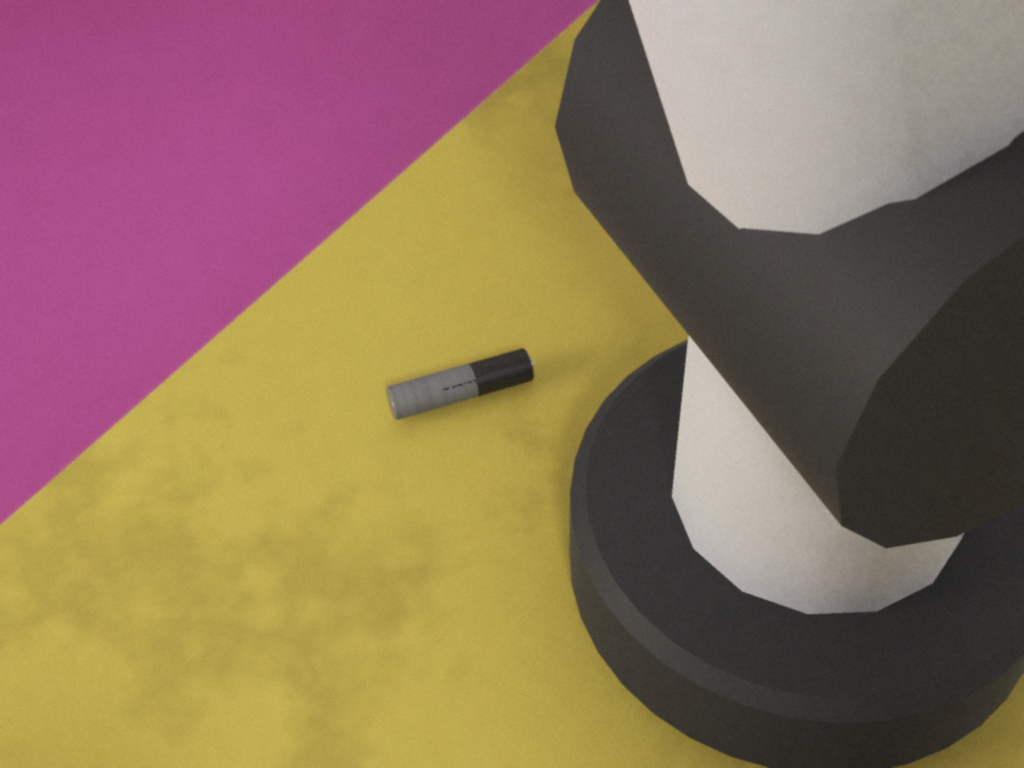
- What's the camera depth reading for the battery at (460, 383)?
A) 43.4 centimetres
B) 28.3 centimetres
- A
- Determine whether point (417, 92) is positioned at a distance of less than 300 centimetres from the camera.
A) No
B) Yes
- B
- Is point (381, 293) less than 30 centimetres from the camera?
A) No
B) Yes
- A
